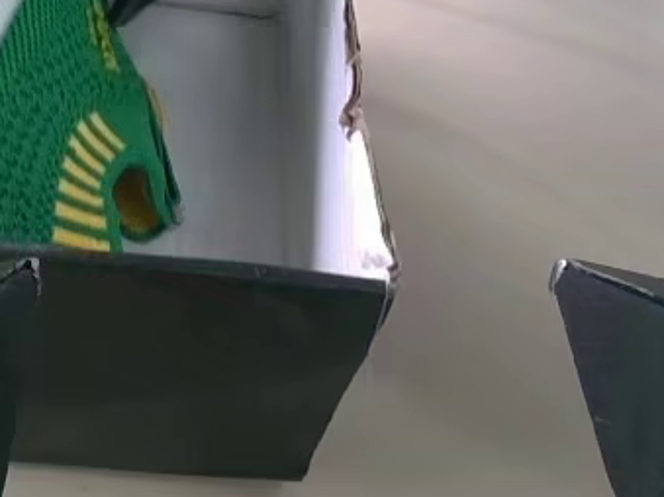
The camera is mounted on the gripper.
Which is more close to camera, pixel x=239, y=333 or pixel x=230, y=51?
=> pixel x=239, y=333
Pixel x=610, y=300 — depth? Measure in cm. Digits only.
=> 9.2
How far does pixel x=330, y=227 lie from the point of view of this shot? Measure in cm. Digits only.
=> 16.7
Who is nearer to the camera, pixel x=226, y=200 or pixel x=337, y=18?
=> pixel x=337, y=18
